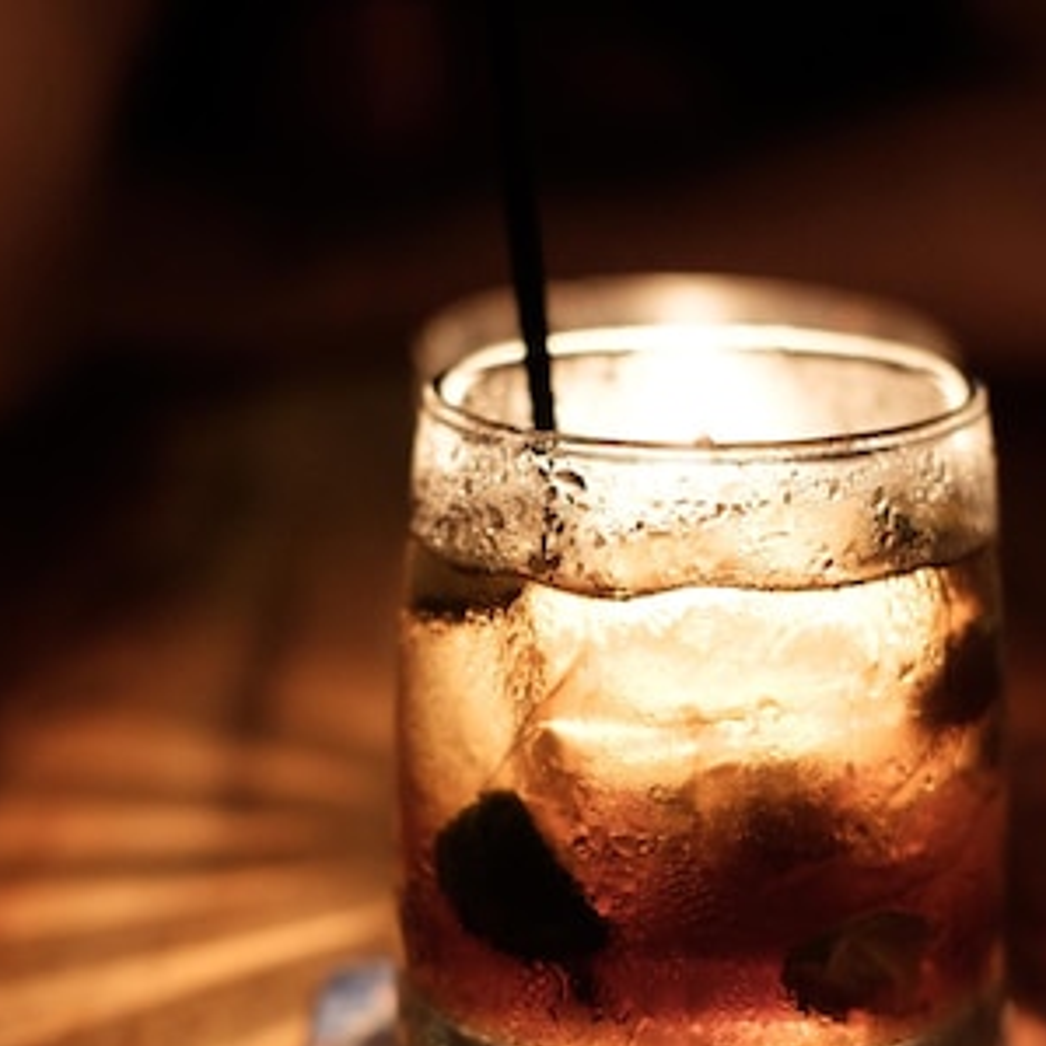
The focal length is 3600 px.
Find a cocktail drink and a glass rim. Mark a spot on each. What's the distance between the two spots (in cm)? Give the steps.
Cocktail drink: pixel (701, 771), depth ≈ 43.5 cm
Glass rim: pixel (736, 341), depth ≈ 48.3 cm
Offset across the image ≈ 5.7 cm
Depth offset = 48.3 − 43.5 = 4.8 cm
Straight-line distance = √(offset across the image² + depth offset²) = √(5.7² + 4.8²) = 7.5 cm
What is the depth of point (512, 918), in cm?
44.4
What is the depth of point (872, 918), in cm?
44.5
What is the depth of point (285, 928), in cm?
54.2
